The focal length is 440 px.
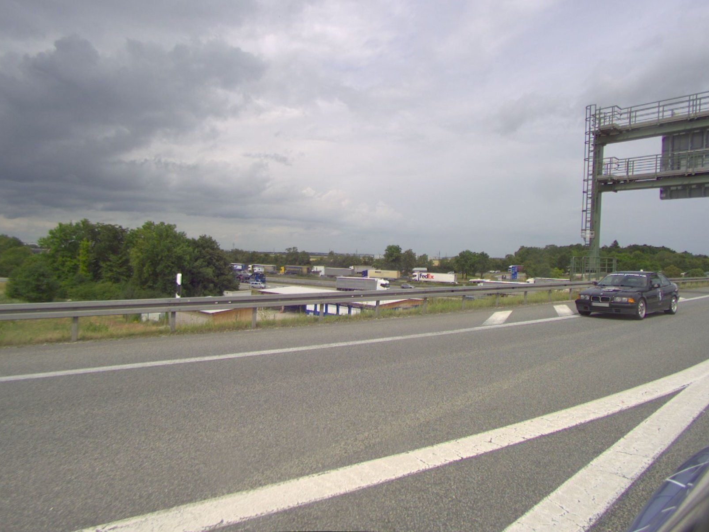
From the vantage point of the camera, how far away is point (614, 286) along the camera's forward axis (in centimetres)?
1360

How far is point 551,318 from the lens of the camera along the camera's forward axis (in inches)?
493

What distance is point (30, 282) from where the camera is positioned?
73343 millimetres

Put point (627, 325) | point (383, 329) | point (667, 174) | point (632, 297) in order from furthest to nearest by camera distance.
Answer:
point (667, 174)
point (632, 297)
point (627, 325)
point (383, 329)

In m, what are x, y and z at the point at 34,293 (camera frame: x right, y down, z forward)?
(-55.75, 4.69, 73.32)

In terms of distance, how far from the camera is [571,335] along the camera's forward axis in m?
9.62

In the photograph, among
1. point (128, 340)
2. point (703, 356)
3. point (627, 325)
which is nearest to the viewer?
point (703, 356)

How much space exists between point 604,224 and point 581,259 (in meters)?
2.37

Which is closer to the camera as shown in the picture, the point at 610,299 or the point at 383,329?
the point at 383,329

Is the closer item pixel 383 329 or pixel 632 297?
pixel 383 329

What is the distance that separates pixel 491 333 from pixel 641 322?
15.6ft

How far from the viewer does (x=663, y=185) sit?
1048 inches

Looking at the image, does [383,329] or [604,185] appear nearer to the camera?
[383,329]

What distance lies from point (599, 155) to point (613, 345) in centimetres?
2367

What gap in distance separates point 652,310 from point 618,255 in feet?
58.1

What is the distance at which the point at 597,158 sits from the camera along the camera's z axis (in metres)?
27.2

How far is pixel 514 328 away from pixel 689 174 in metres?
21.4

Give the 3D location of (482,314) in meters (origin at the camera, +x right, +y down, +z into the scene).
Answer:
(3.76, 1.38, 13.31)

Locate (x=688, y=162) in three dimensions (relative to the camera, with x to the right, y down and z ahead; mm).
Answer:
(18494, -5507, 25604)

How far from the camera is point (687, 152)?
85.0 feet

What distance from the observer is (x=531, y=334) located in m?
9.66

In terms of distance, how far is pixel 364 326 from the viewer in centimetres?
1049

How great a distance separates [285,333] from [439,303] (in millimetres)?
8164
